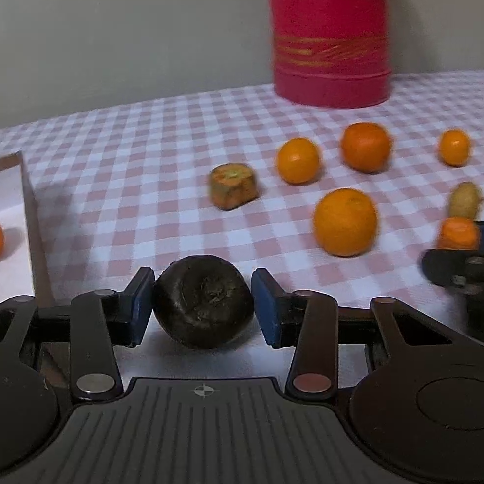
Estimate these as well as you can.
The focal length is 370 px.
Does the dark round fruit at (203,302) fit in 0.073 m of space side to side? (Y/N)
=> Y
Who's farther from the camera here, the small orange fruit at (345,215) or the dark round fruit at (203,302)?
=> The small orange fruit is the more distant one.
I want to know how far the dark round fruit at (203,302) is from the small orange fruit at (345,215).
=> The distance is about 0.094 m.
